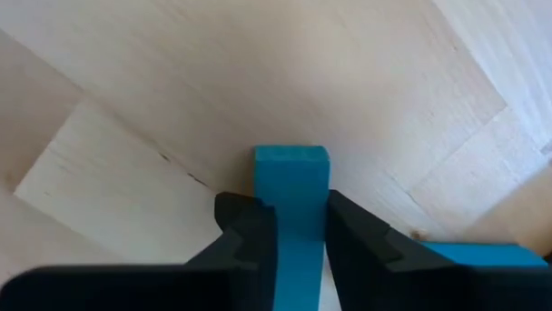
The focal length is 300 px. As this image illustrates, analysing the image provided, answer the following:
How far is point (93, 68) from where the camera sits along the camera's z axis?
0.290 ft

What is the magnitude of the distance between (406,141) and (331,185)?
3.0 cm

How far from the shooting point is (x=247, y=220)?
80 mm

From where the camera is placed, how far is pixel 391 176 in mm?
109

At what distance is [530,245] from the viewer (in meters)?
0.125

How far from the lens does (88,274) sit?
3.6 centimetres

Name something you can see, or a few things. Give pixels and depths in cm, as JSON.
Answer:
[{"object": "blue block", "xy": [290, 220], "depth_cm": 9.3}]

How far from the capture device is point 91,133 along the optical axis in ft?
0.311

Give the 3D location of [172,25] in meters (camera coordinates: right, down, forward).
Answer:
(-0.030, -0.038, 0.086)

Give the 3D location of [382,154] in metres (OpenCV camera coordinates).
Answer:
(0.038, 0.000, 0.105)

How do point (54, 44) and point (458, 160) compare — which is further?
point (458, 160)

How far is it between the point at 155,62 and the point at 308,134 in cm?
5.3

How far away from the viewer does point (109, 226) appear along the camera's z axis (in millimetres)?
106

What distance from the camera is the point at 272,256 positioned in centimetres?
8.0

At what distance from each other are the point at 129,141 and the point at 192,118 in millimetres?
22

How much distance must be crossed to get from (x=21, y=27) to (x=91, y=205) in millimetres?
58
